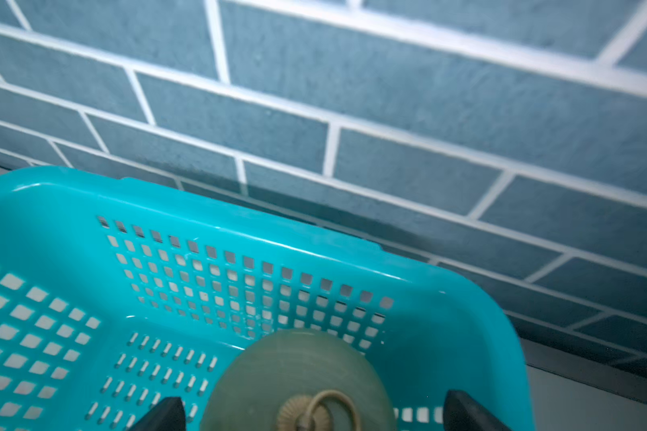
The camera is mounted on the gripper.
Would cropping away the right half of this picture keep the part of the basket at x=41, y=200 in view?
Yes.
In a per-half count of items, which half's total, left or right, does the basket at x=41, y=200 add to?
Left.
